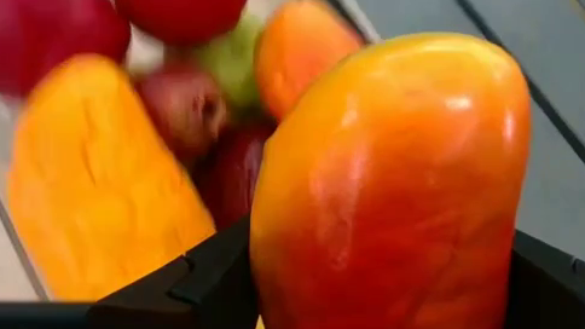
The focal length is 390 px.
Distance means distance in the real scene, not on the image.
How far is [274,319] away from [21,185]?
0.330ft

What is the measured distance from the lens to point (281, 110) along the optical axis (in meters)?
0.173

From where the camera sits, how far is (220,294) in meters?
0.070

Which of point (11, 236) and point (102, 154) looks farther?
point (11, 236)

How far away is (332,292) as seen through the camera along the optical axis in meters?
0.072

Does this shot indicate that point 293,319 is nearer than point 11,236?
Yes

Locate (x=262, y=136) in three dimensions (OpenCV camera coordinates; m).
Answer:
(-0.013, -0.013, 0.186)

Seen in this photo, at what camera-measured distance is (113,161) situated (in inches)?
5.34

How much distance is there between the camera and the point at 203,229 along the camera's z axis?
147mm

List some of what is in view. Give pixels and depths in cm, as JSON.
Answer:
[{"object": "orange-red mango-like fruit", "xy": [394, 190], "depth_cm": 6.5}]

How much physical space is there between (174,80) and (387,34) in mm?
1539

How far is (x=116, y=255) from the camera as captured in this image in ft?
0.444

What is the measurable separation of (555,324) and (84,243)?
0.133m

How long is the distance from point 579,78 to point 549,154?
21.72 inches

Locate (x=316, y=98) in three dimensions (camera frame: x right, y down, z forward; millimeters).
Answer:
(5, -12, 74)

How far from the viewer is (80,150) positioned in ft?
0.439

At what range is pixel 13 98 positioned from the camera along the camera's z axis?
15.9cm
